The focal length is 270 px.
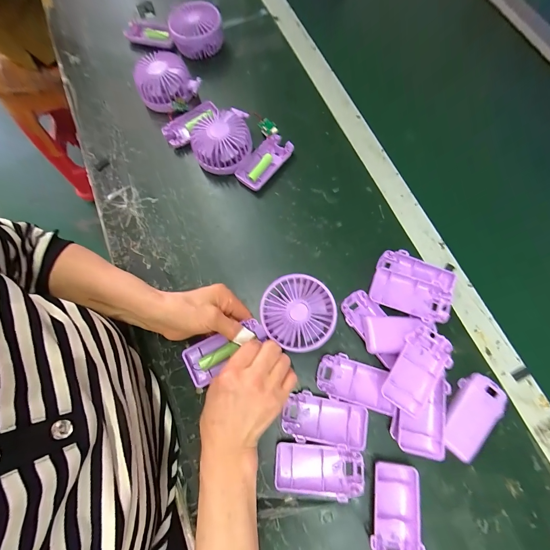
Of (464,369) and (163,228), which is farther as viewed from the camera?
(163,228)

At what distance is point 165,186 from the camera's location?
1.409 feet

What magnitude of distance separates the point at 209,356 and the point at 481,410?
31.3 cm

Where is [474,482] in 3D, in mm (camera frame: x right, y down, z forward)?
(222, 230, 302)

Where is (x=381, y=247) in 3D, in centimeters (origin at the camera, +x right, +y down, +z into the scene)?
(14.8, -3.8, 37.7)

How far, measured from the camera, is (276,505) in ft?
0.975

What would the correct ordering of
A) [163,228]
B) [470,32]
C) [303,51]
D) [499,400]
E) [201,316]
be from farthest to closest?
[470,32], [303,51], [163,228], [499,400], [201,316]

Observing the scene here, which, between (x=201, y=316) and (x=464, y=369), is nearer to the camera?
(x=201, y=316)

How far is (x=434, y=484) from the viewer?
300 mm

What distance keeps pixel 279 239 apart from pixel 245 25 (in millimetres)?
472

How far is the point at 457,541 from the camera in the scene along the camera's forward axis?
0.290m

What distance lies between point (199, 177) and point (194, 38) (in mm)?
239

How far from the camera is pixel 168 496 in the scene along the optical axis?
0.965 ft

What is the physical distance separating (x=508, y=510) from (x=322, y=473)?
20.7 cm

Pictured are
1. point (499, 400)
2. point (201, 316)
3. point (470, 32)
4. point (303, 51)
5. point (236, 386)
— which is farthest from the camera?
point (470, 32)

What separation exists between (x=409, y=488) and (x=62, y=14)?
104.9 cm

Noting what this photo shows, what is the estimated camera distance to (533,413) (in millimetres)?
317

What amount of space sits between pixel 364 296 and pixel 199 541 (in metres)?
0.285

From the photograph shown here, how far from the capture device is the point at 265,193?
1.333ft

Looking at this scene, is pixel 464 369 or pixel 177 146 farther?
pixel 177 146

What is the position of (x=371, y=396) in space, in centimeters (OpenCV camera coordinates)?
(11.4, 14.3, 32.0)

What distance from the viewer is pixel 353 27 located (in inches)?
29.65

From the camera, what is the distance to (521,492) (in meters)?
0.299
